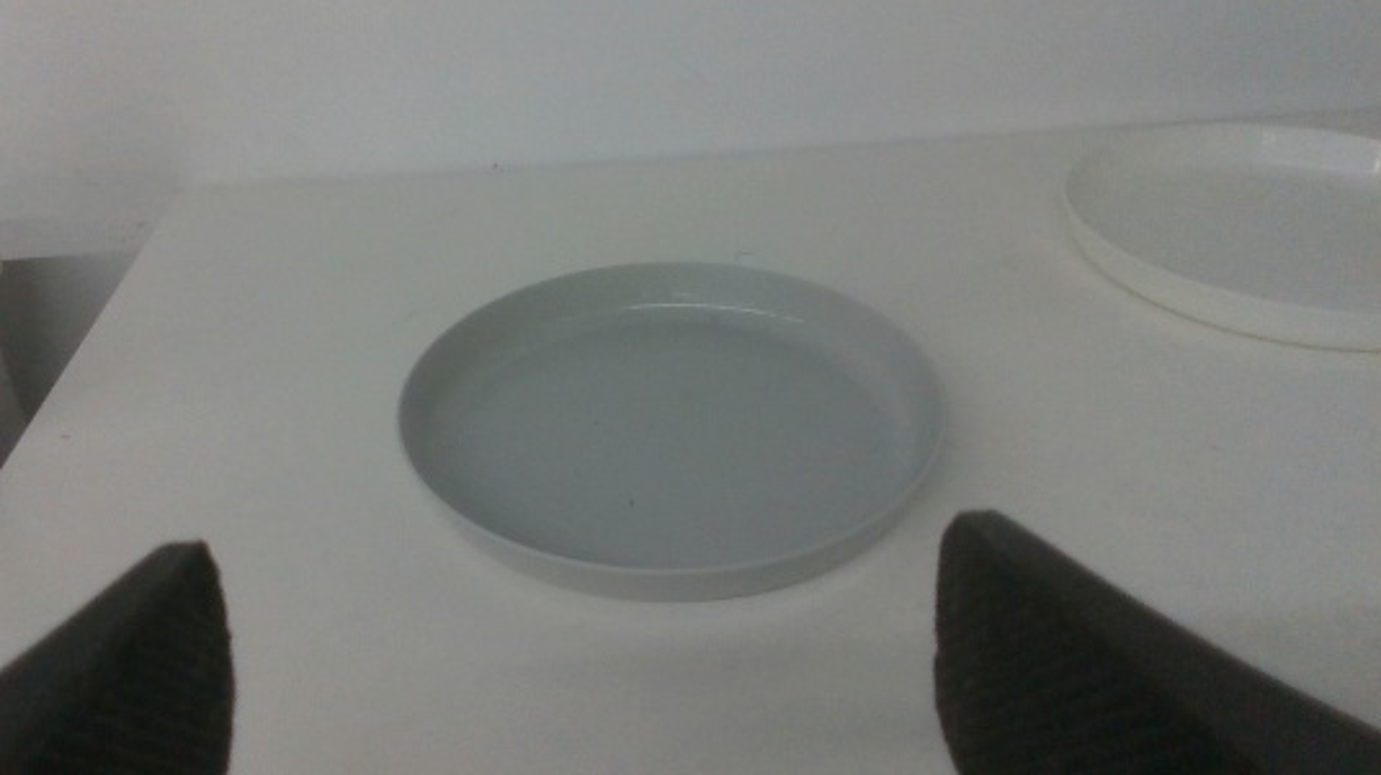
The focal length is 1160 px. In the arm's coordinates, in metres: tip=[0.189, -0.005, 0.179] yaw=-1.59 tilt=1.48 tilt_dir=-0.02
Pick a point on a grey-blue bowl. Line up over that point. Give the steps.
Grey-blue bowl: pixel (673, 428)
Going straight down, the gripper lands: below the image
Offset right in the image ≈ 0.028 m
Offset up in the image ≈ 0.252 m
Image right, in the arm's axes = (cos(yaw), sin(yaw)) = (cos(-1.59), sin(-1.59)) = (-0.019, -1.000)
Image up, in the arm's axes = (-sin(yaw), cos(yaw)) = (1.000, -0.019)
Move = offset right × image right + offset up × image up = 0.028 × (-0.019, -1.000) + 0.252 × (1.000, -0.019) = (0.251, -0.033) m
Goal = tip + move = (0.189, -0.005) + (0.251, -0.033) = (0.440, -0.038) m
Length of the move = √(0.251² + (-0.033)²) = 0.253 m
Lined up before moving (within 0.02 m)? 0.253 ≥ 0.02, so no
